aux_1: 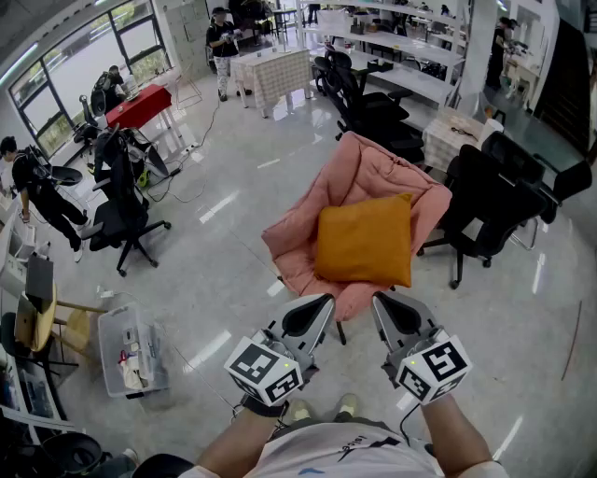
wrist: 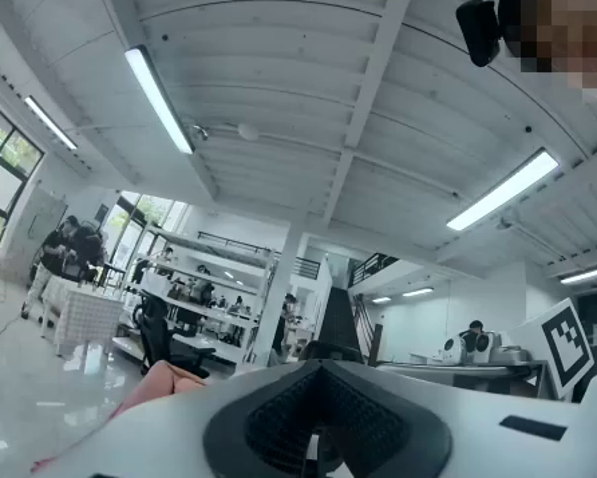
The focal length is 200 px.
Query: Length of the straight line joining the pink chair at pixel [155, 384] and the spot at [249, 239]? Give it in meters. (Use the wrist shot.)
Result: roughly 7.02 meters
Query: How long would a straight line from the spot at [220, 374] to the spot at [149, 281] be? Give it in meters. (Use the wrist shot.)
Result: roughly 1.67 meters
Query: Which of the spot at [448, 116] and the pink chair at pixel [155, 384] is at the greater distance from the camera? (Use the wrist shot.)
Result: the spot at [448, 116]
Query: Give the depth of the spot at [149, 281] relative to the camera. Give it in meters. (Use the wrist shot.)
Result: roughly 2.61 meters
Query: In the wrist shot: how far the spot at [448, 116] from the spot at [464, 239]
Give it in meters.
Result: roughly 1.99 meters
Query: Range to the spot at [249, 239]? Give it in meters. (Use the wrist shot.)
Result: roughly 7.54 meters
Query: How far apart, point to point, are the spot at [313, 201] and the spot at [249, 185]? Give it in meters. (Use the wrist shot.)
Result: roughly 1.00 meters
